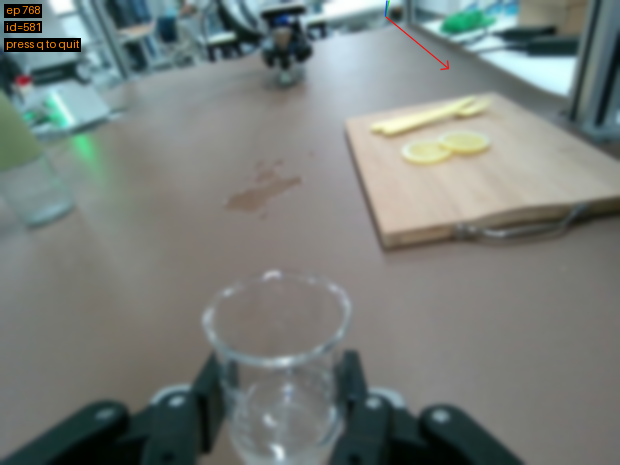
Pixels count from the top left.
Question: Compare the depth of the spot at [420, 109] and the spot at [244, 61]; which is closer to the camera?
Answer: The spot at [420, 109].

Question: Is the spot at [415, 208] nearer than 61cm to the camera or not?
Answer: Yes.

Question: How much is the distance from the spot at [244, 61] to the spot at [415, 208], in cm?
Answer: 128.0cm.

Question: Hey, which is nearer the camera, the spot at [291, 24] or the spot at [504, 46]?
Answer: The spot at [504, 46].

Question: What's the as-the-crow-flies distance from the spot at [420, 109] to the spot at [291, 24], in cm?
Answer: 65.7cm.

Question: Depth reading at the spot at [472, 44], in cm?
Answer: 97.3cm.

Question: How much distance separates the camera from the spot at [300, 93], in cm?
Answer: 84.9cm.

